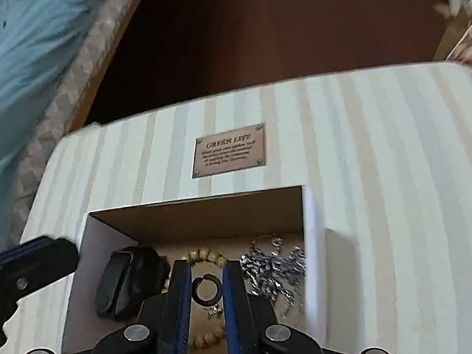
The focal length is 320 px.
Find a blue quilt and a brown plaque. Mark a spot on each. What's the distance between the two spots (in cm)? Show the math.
Blue quilt: at (9, 53), depth ≈ 52.2 cm
Brown plaque: at (235, 150), depth ≈ 30.6 cm
Offset in the image plane ≈ 48.6 cm
Depth offset = 52.2 - 30.6 = 21.6 cm
Straight-line distance = sqrt(offset in the image plane^2 + depth offset^2) = sqrt(48.6^2 + 21.6^2) = 53.2 cm
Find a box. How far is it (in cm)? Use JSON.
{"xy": [221, 223], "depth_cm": 23.8}
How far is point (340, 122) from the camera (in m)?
0.267
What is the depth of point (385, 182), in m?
0.225
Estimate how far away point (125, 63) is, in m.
1.451
